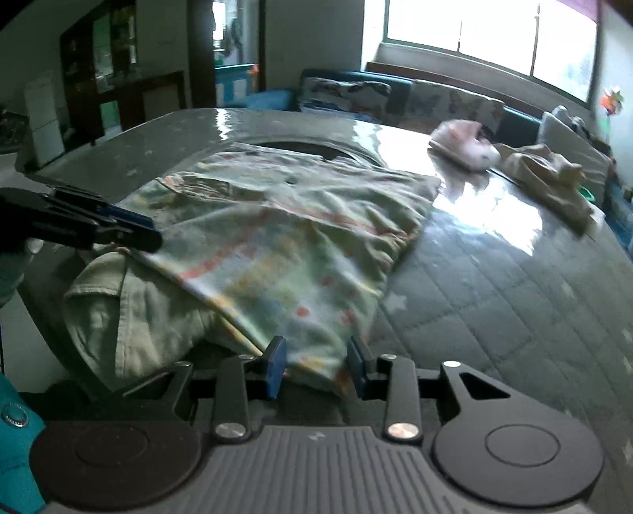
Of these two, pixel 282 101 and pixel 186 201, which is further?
pixel 282 101

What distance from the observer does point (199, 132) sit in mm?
548

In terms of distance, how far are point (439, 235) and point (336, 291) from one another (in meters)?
0.142

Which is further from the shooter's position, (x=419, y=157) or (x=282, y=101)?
(x=282, y=101)

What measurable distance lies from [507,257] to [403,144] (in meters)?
0.338

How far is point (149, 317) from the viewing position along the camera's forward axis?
17.2cm

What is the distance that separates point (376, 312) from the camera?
0.665 feet

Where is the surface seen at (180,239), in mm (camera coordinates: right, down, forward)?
(-114, -29, 227)

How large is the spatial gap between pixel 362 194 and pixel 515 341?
222 mm

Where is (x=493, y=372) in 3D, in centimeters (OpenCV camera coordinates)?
(11.9, 6.7, 16.4)

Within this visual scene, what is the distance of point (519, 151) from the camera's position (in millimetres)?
457

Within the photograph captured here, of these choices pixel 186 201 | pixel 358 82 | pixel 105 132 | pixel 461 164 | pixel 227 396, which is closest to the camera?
pixel 227 396

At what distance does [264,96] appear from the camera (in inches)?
61.79

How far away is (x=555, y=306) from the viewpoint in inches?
8.15

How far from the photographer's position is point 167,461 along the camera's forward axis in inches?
1.65

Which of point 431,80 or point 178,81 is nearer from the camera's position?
point 431,80

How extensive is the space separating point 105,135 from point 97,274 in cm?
495.6

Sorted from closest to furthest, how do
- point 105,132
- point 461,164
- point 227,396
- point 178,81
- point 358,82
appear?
point 227,396
point 461,164
point 358,82
point 178,81
point 105,132

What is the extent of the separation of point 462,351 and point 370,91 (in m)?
1.894

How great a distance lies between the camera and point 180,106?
2386mm

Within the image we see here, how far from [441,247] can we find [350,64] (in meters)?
2.069

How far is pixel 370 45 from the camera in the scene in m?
1.729

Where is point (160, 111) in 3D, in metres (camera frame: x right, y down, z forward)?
(-1.680, -1.743, 2.459)
